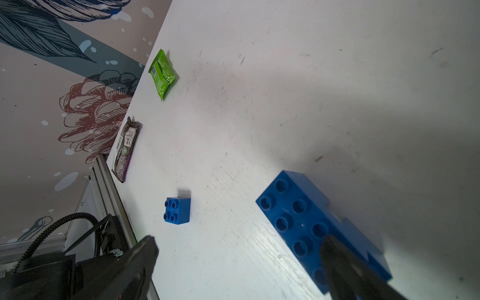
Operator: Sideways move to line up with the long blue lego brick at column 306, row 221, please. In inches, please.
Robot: 1.7 to the right
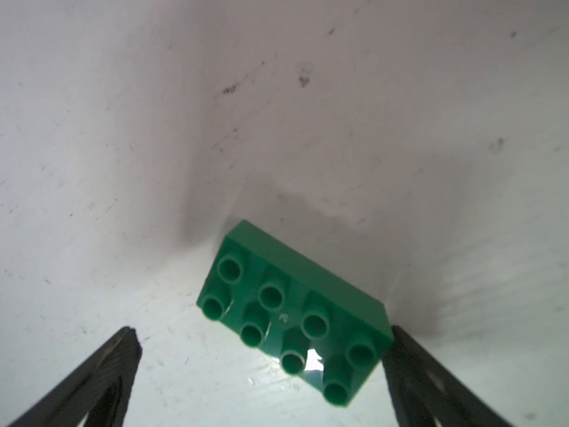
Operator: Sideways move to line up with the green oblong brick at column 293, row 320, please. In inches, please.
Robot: 0.4 to the right
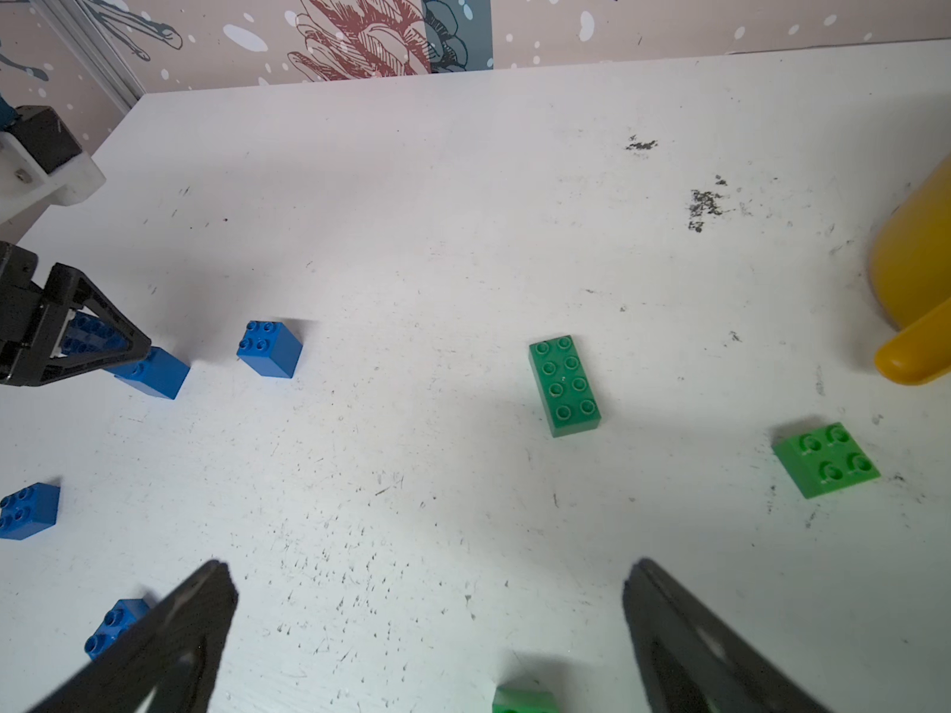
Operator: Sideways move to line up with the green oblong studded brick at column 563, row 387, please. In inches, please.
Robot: 3.6 to the right
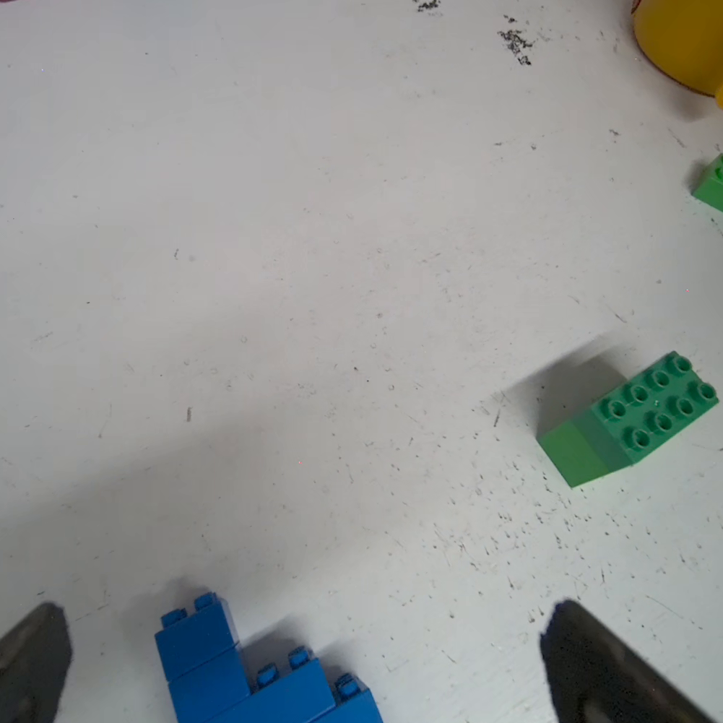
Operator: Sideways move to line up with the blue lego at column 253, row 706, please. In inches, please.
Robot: 0.9 to the left
